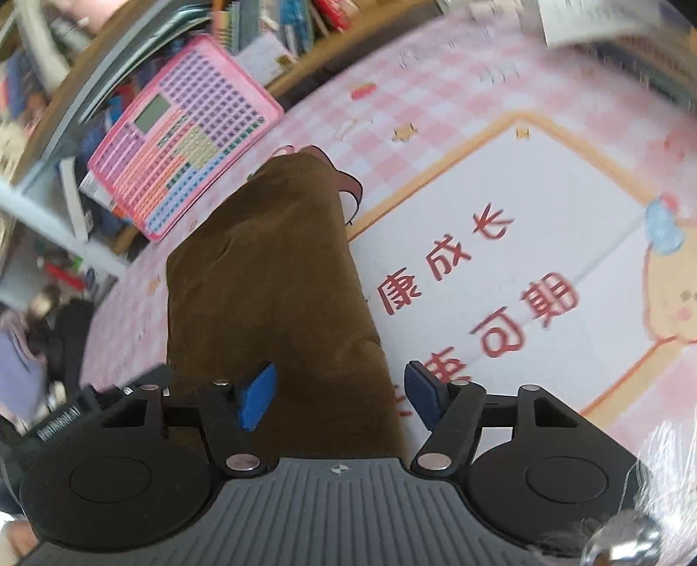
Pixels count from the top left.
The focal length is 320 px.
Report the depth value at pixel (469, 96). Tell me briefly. 248 millimeters or so.
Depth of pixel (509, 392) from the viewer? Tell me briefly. 140 millimeters or so.
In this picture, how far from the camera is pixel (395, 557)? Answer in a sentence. It's 34 millimeters away.
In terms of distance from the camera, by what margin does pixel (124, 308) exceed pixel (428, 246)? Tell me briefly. Just about 280 millimeters.
